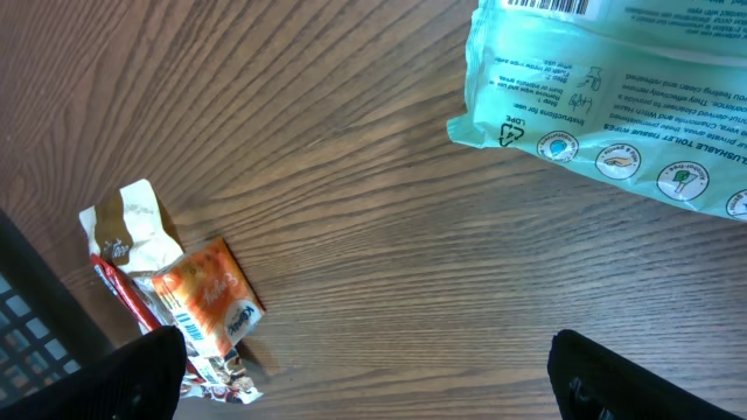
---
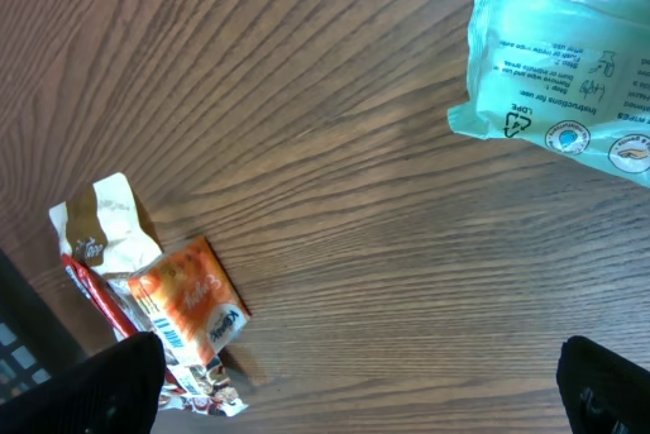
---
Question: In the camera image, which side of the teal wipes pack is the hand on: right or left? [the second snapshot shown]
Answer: Left

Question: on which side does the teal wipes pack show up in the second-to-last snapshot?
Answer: Right

